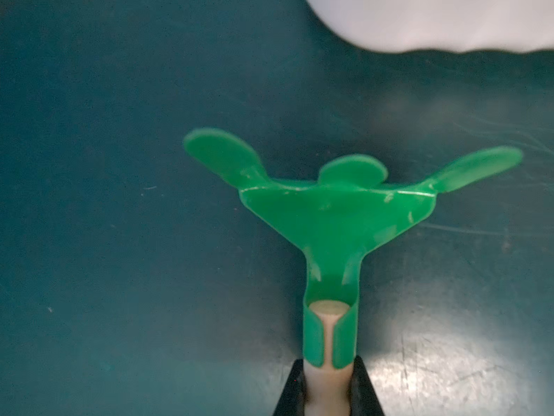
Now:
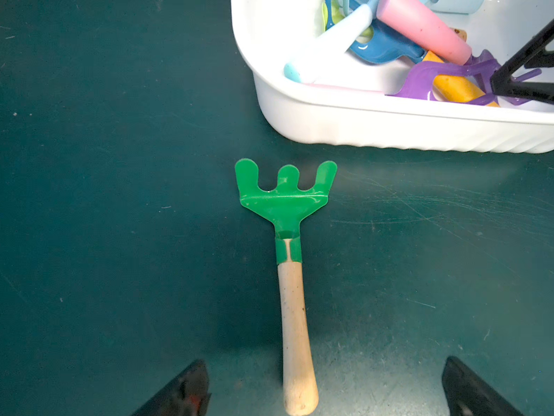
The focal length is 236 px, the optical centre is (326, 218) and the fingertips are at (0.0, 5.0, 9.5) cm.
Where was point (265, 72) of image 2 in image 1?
out of view
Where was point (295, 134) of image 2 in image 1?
[366, 34]
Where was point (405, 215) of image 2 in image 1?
out of view
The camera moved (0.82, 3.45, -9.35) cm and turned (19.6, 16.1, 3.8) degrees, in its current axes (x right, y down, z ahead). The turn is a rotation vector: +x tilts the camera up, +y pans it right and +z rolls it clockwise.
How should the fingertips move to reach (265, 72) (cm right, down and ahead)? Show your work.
Match in image 1: out of view, so can't triangulate
Depth ≈ 13.1 cm
Right of the camera ≈ -3.4 cm
Down from the camera ≈ -7.6 cm
Offset = (right, down, depth) - fingertips = (-3.4, -7.6, 13.1) - (0.0, 5.0, 9.5) = (-3.4, -12.6, 3.6) cm
Is that point where the fingertips would close? no
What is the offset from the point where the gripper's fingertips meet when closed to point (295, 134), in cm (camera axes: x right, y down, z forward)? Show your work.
Match in image 1: (366, 34)
Lens distortion: small
Without the rotation = (366, 34) rotated by (-19.6, -16.1, -3.8) degrees = (290, 140)
Disparity in y = 140 - 134 = 6 px, too small to triangulate
Depth ≈ 17.9 cm
Right of the camera ≈ -2.4 cm
Down from the camera ≈ -6.0 cm
Offset = (right, down, depth) - fingertips = (-2.4, -6.0, 17.9) - (0.0, 5.0, 9.5) = (-2.4, -11.0, 8.4) cm
Is that point where the fingertips would close? no
